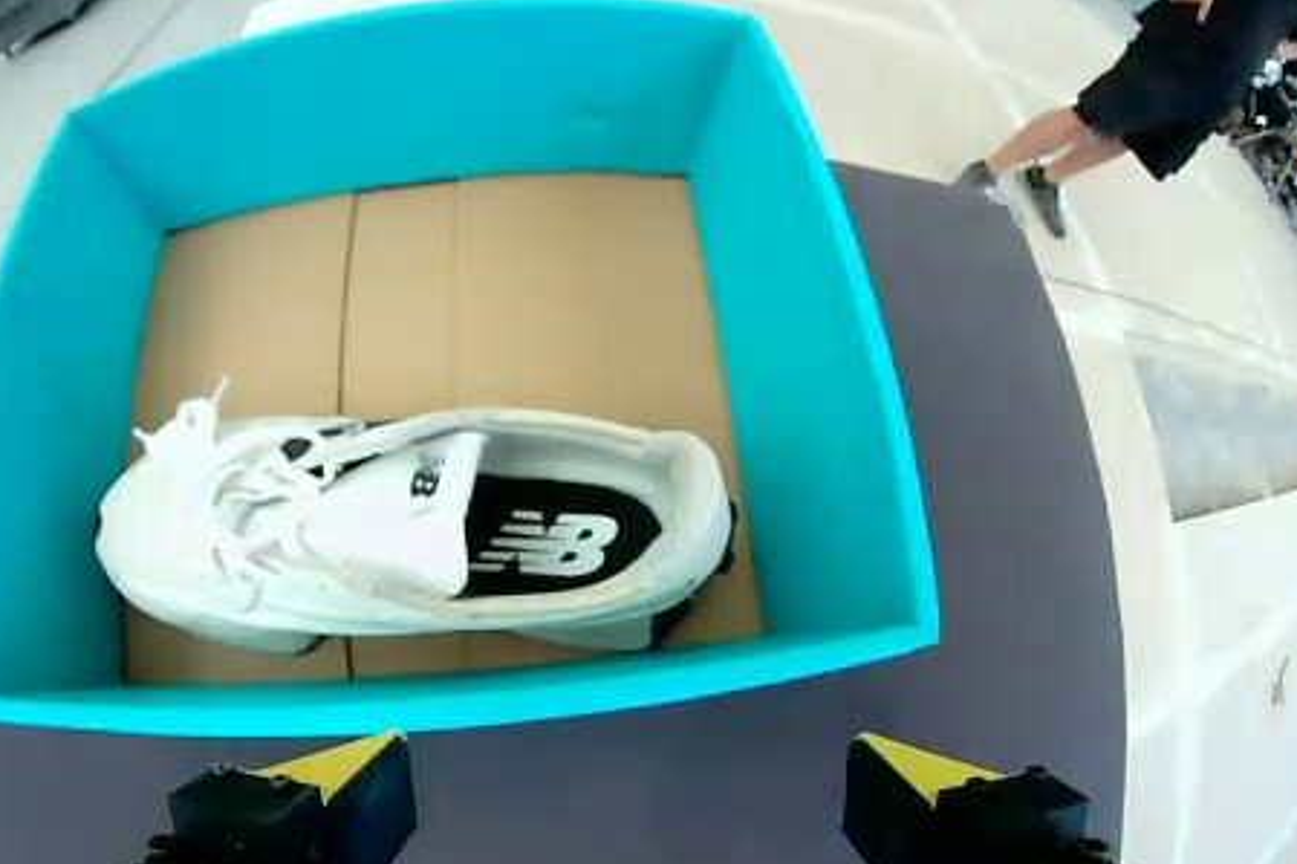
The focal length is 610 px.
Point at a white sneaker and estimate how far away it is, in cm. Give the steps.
Position in the image: (281, 536)
Edges: (406, 634), (426, 418)
Apparent size = √((426 - 406)² + (634 - 418)²) = 217 px
True size ≈ 7.2 cm
Depth = focal length · true size / apparent size = 610 · 7.2 / 217 = 20.2 cm
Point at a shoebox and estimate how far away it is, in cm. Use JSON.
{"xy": [538, 203], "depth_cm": 32.5}
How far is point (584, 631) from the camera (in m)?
0.247
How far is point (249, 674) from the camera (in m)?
0.257
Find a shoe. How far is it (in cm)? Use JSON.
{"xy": [1044, 195], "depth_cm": 147.4}
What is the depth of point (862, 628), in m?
0.209
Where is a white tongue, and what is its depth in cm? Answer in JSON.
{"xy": [391, 521], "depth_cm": 18.6}
